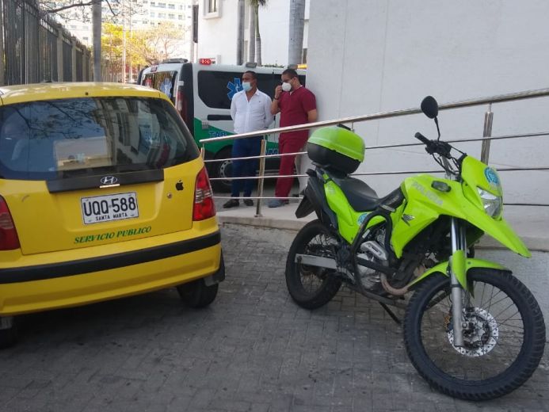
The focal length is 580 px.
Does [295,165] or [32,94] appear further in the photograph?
[295,165]

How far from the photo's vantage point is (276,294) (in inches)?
184

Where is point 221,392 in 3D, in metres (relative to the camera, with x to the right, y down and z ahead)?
(-0.29, 1.02, 3.15)

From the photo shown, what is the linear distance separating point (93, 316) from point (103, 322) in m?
0.14

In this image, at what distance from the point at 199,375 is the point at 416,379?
1247 mm

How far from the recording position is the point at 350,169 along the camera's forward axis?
4.17 metres

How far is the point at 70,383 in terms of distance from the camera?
323 centimetres

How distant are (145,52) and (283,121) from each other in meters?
63.3

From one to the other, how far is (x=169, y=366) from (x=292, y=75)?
471 centimetres

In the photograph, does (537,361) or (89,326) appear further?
(89,326)

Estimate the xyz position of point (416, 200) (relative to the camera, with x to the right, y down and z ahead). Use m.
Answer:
(0.81, -0.03, 3.32)

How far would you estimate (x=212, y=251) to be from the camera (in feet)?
12.9

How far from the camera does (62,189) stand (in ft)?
11.1

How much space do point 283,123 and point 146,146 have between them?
369cm

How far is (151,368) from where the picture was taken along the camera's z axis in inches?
134

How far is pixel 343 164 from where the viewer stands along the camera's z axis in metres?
4.13

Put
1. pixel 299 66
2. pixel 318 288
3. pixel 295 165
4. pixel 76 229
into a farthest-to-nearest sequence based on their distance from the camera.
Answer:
pixel 299 66, pixel 295 165, pixel 318 288, pixel 76 229

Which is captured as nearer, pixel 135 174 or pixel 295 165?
pixel 135 174

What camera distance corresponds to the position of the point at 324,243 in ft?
14.2

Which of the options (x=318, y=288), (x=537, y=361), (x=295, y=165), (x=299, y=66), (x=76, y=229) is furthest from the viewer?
(x=299, y=66)

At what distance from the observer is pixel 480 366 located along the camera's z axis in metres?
3.45

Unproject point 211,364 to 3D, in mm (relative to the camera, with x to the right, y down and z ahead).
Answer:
(-385, 958, 3480)

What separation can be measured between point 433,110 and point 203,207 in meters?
1.62
